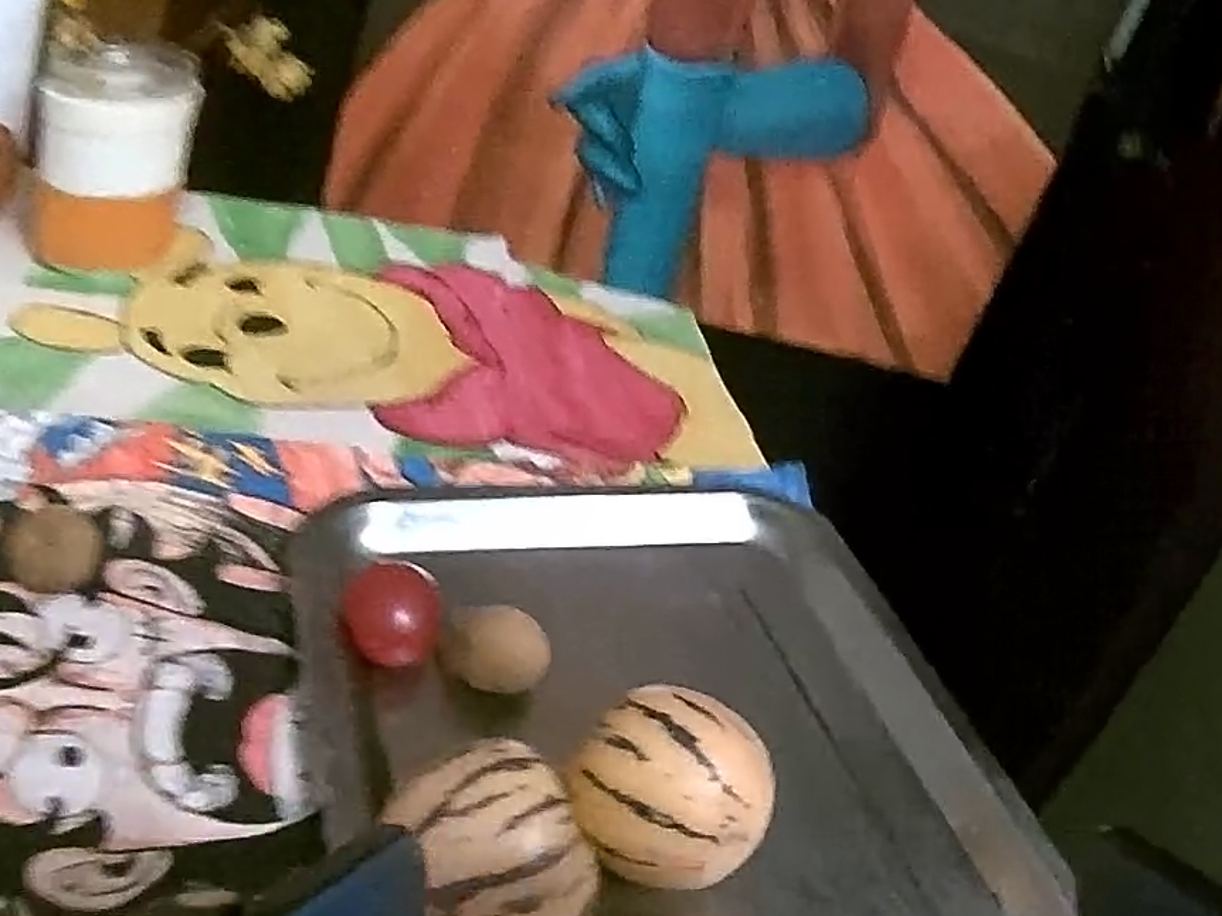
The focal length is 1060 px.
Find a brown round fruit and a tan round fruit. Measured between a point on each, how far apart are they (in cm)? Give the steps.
Brown round fruit: pixel (494, 645), depth ≈ 30.4 cm
Tan round fruit: pixel (674, 779), depth ≈ 24.9 cm
Offset in the image plane ≈ 6.4 cm
Depth offset = 30.4 - 24.9 = 5.5 cm
Distance = √(offset in the image plane² + depth offset²) = √(6.4² + 5.5²) = 8.4 cm
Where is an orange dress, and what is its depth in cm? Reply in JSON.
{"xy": [871, 254], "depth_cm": 89.1}
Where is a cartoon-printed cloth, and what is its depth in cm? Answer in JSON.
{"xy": [281, 318], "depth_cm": 46.0}
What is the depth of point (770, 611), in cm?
38.7
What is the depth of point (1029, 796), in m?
0.999
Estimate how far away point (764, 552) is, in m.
0.413
